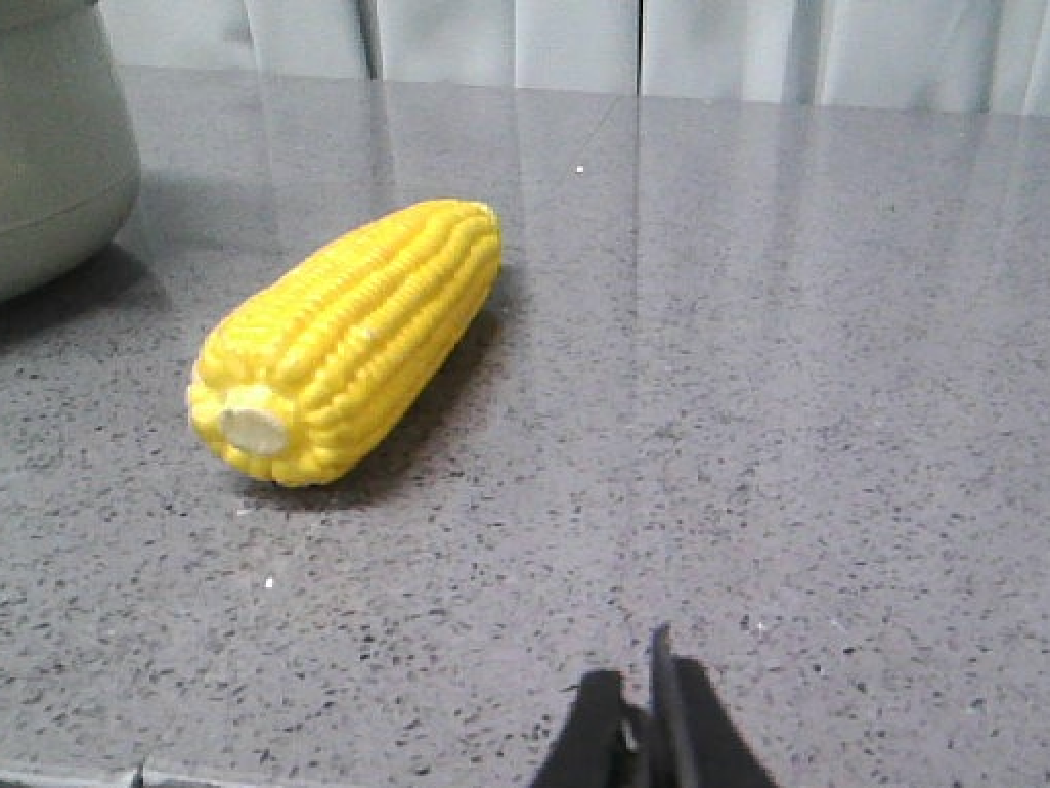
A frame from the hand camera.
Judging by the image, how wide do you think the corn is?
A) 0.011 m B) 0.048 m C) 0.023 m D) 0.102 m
B
